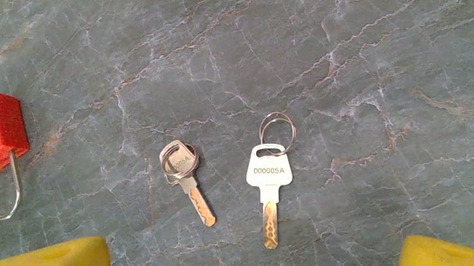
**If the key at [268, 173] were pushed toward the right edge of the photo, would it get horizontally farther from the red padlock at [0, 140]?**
yes

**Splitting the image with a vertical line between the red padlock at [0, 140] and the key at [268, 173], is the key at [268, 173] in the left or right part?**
right

